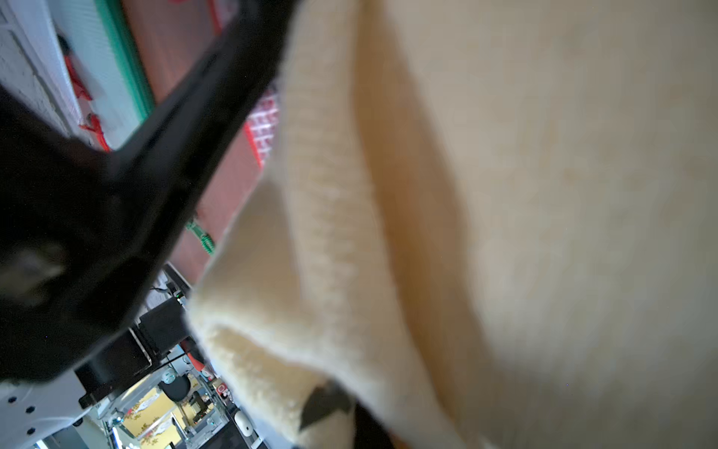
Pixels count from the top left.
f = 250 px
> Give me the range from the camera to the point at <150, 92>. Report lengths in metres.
0.138 metres
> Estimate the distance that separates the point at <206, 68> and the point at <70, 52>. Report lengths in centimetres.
26.4 centimetres
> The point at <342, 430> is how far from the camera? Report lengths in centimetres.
6.3 centimetres
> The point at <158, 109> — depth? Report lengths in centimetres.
6.6 centimetres
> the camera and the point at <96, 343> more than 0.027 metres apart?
yes
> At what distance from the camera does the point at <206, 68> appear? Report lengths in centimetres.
6.8 centimetres
